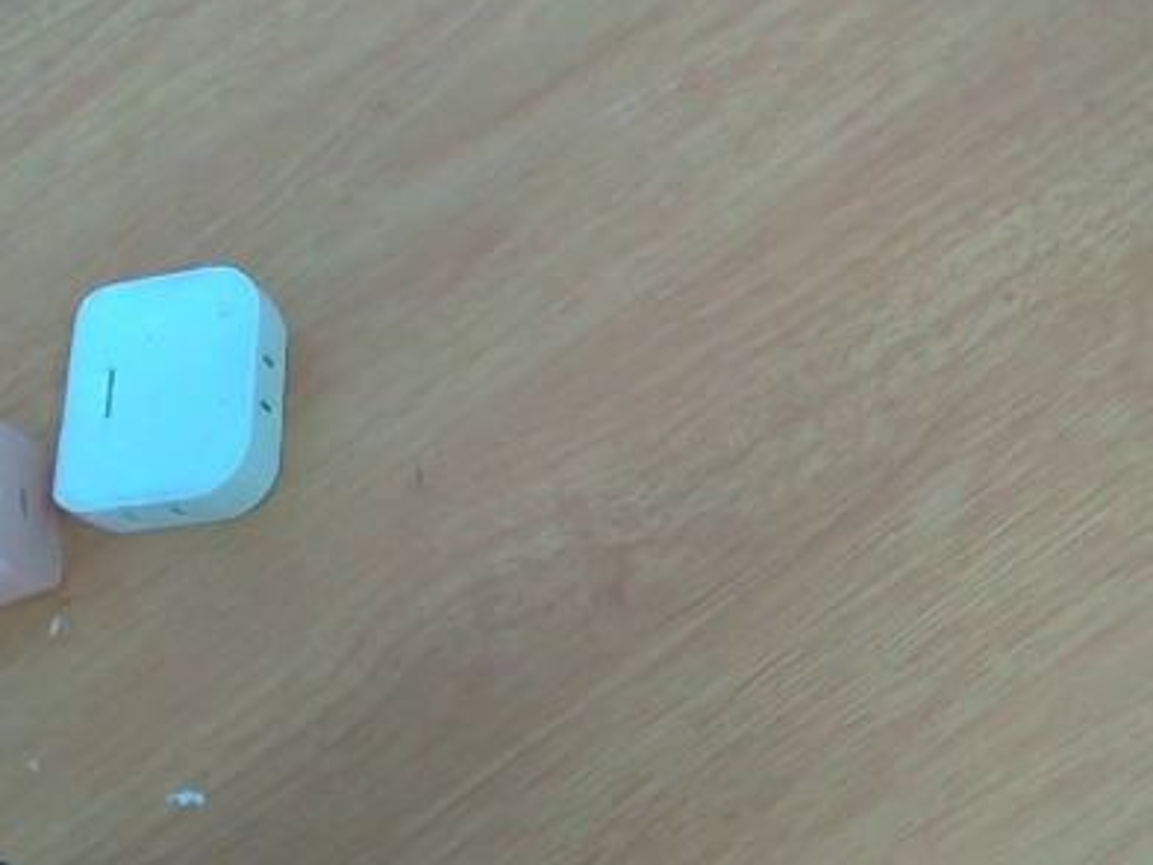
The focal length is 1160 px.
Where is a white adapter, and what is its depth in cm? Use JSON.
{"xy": [180, 357], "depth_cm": 28.7}
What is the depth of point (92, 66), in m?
0.353
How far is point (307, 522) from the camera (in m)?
0.284
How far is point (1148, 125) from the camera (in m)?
0.270
